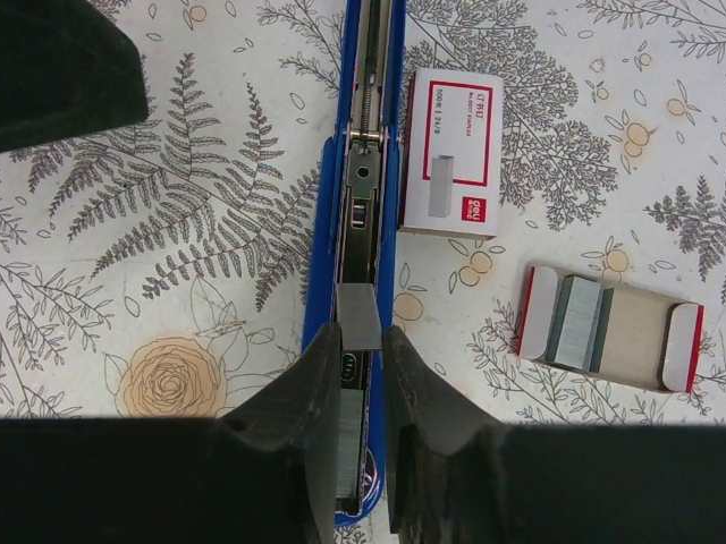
In this picture, how far from the camera is the point at (607,117)? Estimated at 22.1 centimeters.
Which one is less deep in the scene, the point at (406,379) or the point at (183,156)? The nearer one is the point at (406,379).
Quick sanity check: the point at (407,206) more than 10 centimeters out from the camera? Write 1 for yes and 0 for no. 1
What's the camera depth reading for the point at (186,316)? Maybe 19.5 centimeters.
What's the depth to the point at (389,214)? 18.5 centimeters or so.
From the camera, how far is the point at (233,98)? It's roughly 20.9 centimeters from the lens.
